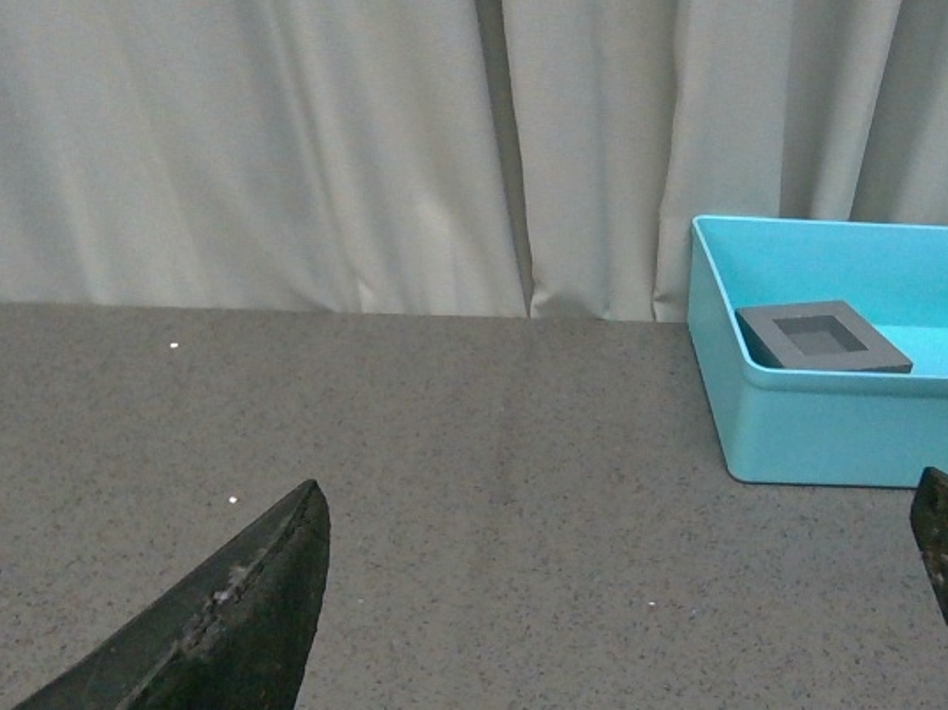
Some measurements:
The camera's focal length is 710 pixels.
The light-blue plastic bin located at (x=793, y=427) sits 38.1 centimeters from the gripper's fingertips.
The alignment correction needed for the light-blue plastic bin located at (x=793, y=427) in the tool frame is 15.1 centimeters right and 19.1 centimeters down.
